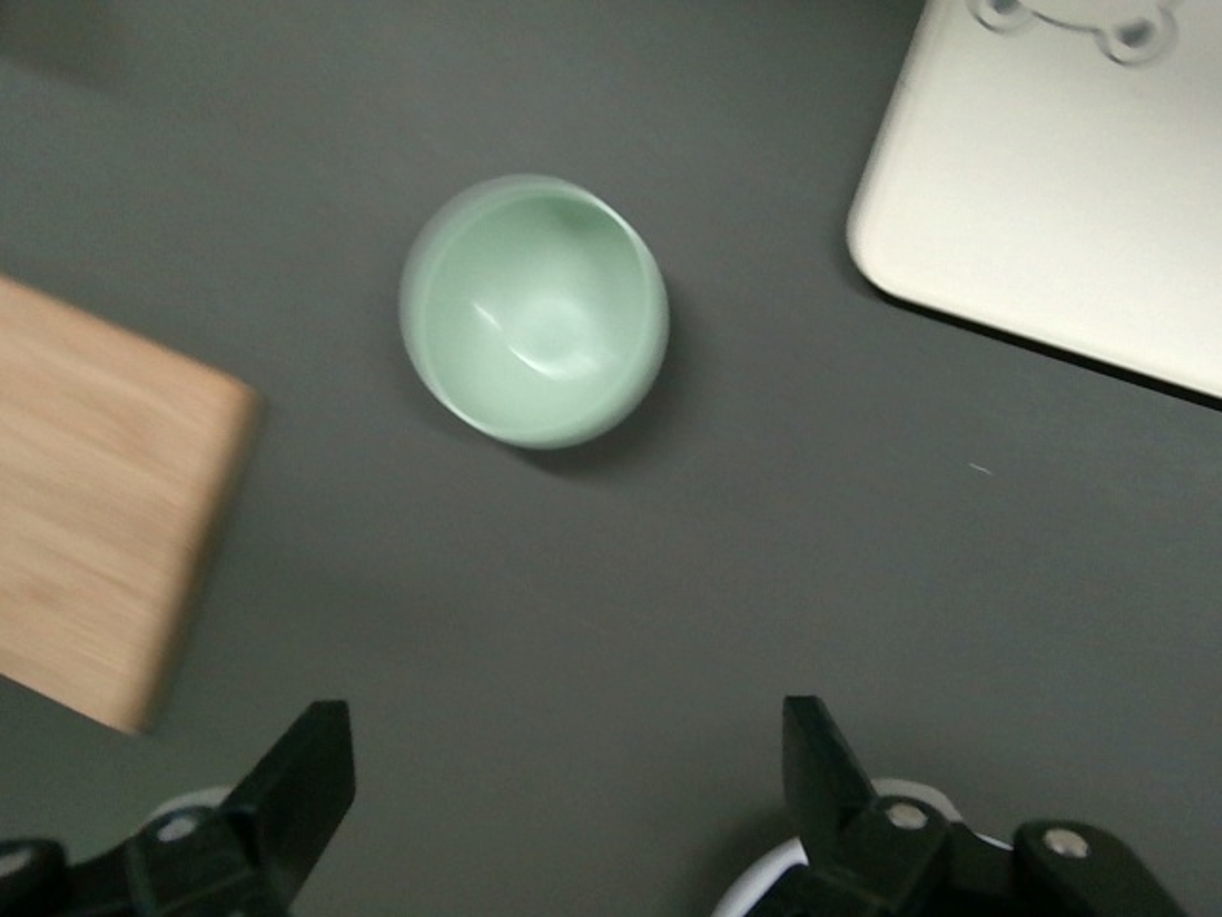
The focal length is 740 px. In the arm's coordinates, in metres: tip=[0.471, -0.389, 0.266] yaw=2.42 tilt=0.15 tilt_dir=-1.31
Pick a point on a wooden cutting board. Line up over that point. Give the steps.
Wooden cutting board: at (121, 430)
Where the gripper would land: (661, 569)
Offset right in the picture: about -0.340 m
Offset up in the picture: about 0.091 m
Picture right, in the arm's axes = (cos(yaw), sin(yaw)) = (cos(2.42), sin(2.42)) = (-0.751, 0.661)
Picture up, in the arm's axes = (-sin(yaw), cos(yaw)) = (-0.661, -0.751)
Move = offset right * picture right + offset up * picture up = -0.340 * (-0.751, 0.661) + 0.091 * (-0.661, -0.751) = (0.195, -0.293) m
New position = tip + move = (0.471, -0.389) + (0.195, -0.293) = (0.666, -0.682) m
Length of the move = sqrt(0.195^2 + (-0.293)^2) = 0.352 m
Lined up already (within 0.02 m)? 0.352 >= 0.02, so no
